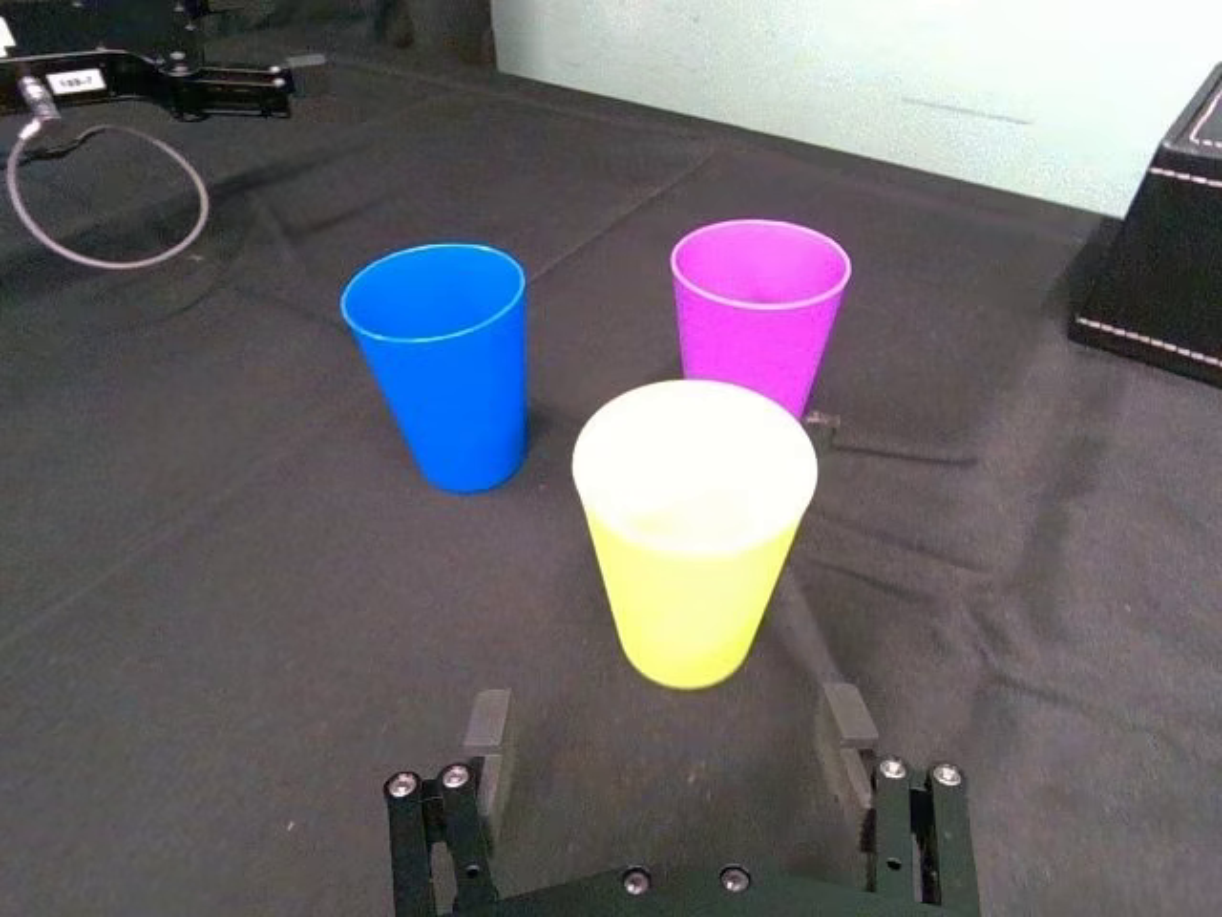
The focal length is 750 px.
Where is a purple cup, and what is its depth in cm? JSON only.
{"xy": [760, 285], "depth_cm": 30.4}
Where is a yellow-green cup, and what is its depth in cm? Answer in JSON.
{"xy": [694, 472], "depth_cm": 22.8}
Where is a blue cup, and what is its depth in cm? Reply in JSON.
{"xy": [434, 314], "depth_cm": 29.8}
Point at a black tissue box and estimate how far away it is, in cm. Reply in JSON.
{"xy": [1152, 310], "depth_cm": 33.6}
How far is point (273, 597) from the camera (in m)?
0.271
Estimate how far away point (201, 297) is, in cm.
41.7
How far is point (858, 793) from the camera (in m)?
0.149
